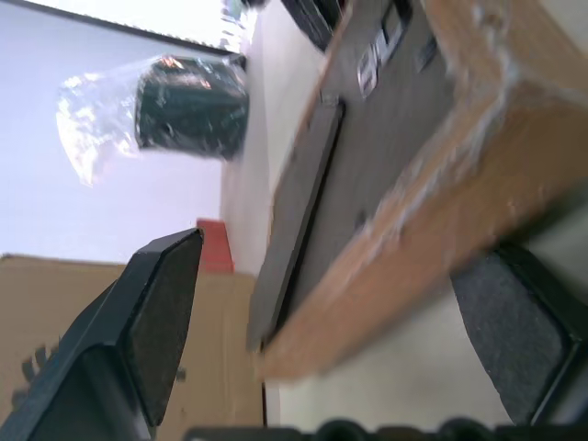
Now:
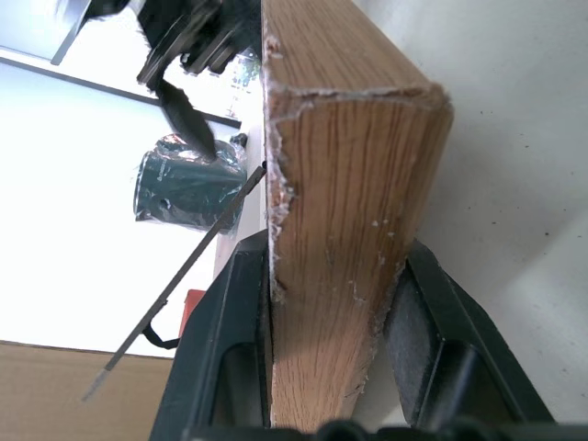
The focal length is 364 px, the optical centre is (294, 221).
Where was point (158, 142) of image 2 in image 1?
[153, 65]
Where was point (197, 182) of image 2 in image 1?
[198, 106]
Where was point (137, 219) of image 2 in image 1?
[140, 146]
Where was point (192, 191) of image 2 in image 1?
[194, 115]
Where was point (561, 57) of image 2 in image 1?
out of view
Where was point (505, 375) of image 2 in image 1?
on the gripper
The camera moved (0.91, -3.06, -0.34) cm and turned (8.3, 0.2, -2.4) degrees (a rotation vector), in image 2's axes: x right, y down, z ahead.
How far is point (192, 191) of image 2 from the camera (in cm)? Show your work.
Match in image 1: (194, 115)
Lens distortion: small
Without the rotation = (194, 115) rotated by (-8.3, -0.2, 2.4) degrees = (199, 166)
Shift in y = 166 - 191 = -25 px
Pixels from centre = 166 - 221 = -55 px
Depth = (focal length × move down - pixels from centre × move ahead) / shift = (364 × (-3.06) - (-55) × (-0.34)) / (-25) = (-1113.84 - 18.7) / (-25) = -1132.54 / (-25) = 45.3 cm
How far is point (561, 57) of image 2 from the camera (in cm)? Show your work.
Match in image 1: out of view, so can't triangulate
Depth by eye ≈ 8.8 cm
